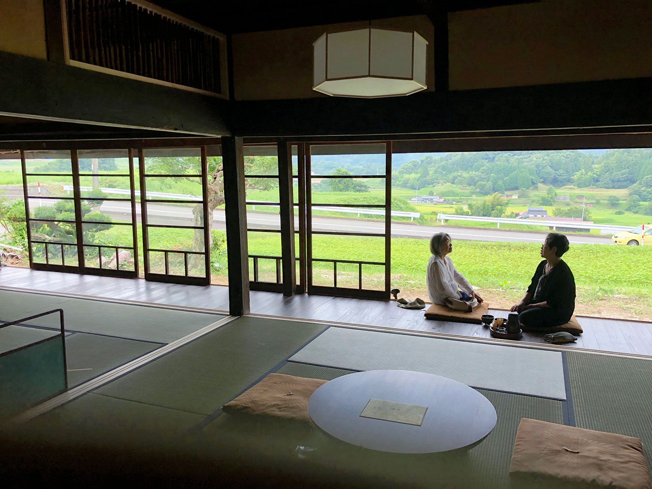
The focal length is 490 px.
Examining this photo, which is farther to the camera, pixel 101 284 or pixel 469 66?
pixel 101 284

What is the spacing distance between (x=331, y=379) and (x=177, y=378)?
125 centimetres

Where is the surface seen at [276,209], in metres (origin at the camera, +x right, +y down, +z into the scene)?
(-0.70, -0.49, 6.96)

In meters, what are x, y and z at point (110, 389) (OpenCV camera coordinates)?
(-1.67, 1.12, 3.83)

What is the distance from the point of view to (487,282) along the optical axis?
1009cm

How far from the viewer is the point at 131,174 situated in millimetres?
7961

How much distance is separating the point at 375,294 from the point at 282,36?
3422 millimetres

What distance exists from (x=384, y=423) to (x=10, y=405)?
2.42 m

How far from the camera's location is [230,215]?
5.71 meters

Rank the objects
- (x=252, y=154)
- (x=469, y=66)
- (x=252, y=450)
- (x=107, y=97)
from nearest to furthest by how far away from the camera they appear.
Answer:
1. (x=252, y=450)
2. (x=107, y=97)
3. (x=469, y=66)
4. (x=252, y=154)

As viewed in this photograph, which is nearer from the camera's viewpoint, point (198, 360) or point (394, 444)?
point (394, 444)

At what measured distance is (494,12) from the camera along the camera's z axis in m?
4.27

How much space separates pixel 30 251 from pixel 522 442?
9.04 metres

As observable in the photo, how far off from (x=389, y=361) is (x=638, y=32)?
3.36 m

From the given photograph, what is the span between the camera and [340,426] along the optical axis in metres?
2.54

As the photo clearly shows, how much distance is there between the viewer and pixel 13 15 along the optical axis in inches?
121

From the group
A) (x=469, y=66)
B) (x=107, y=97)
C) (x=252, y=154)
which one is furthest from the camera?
(x=252, y=154)

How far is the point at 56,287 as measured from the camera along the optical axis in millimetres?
7434

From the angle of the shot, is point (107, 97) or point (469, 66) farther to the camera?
point (469, 66)

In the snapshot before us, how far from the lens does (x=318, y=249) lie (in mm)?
6918

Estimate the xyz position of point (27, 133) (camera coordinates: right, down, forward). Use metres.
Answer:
(-4.02, -1.50, 6.66)

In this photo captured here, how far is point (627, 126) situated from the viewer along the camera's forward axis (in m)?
4.69

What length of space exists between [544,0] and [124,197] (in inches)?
259
